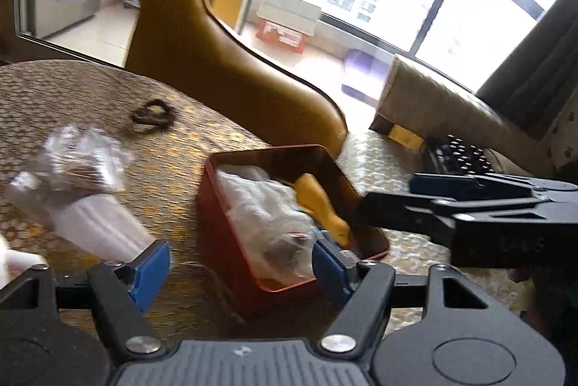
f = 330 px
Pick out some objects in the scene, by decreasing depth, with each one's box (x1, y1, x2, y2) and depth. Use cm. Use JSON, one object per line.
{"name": "red box", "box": [256, 18, 307, 54], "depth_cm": 211.4}
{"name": "yellow object", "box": [388, 125, 423, 150], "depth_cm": 73.6}
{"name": "black hair tie", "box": [131, 99, 176, 129], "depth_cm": 49.7}
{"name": "yellow object", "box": [293, 173, 351, 246], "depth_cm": 39.9}
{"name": "clear plastic bag", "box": [35, 125, 133, 193], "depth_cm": 37.3}
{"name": "red box", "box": [196, 145, 388, 318], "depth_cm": 33.4}
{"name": "clear plastic bag", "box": [218, 170, 315, 285], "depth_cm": 31.0}

